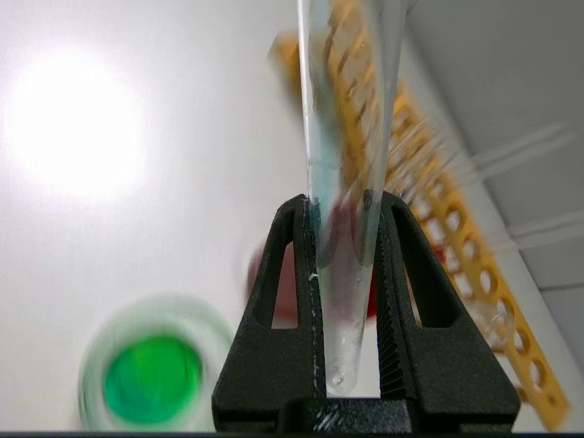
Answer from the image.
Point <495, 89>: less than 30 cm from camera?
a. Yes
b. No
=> b. No
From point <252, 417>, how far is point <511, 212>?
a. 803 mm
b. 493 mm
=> b. 493 mm
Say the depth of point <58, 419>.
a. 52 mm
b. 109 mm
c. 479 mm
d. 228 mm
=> d. 228 mm
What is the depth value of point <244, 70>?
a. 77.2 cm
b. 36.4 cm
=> b. 36.4 cm
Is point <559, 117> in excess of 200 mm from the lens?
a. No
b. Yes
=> b. Yes
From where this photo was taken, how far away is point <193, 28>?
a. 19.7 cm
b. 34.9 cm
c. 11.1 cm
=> b. 34.9 cm
